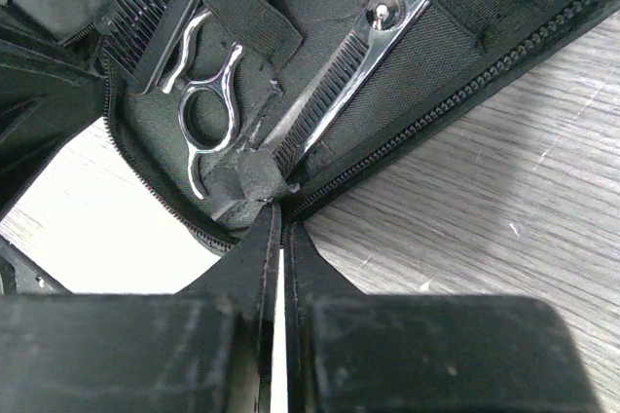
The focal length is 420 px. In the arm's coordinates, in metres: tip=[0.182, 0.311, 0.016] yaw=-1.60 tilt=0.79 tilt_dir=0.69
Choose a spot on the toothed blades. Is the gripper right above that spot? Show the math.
Toothed blades: at (354, 62)
Going straight down, the gripper lands at: (283, 228)
Error right in the image ≈ 0.024 m
Error up in the image ≈ 0.058 m
Image right, in the arm's axes = (cos(yaw), sin(yaw)) = (cos(-1.60), sin(-1.60)) = (-0.029, -1.000)
Image up, in the arm's axes = (-sin(yaw), cos(yaw)) = (1.000, -0.029)
Move = error right · image right + error up · image up = 0.024 · (-0.029, -1.000) + 0.058 · (1.000, -0.029) = (0.057, -0.026) m
Goal = tip + move = (0.182, 0.311) + (0.057, -0.026) = (0.239, 0.285) m
Distance to move = √(0.057² + (-0.026)²) = 0.063 m
Lined up (within 0.02 m)? 0.063 ≥ 0.02, so no
